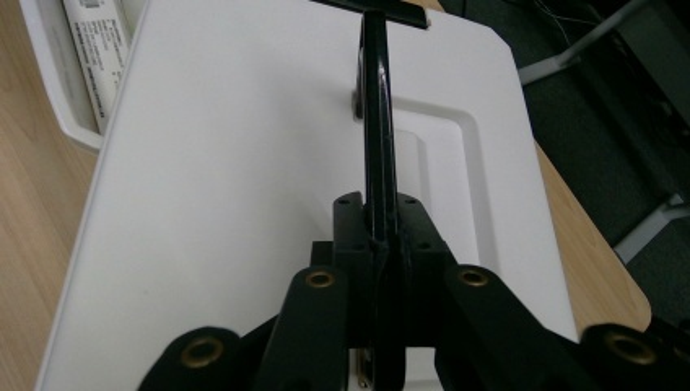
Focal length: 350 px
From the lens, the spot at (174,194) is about 16 centimeters away.
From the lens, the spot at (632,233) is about 136 centimeters away.
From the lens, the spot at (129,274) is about 13 centimeters away.
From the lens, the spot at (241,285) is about 16 centimeters away.
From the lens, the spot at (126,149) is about 16 centimeters away.
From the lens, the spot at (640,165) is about 150 centimeters away.
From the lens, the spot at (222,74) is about 19 centimeters away.
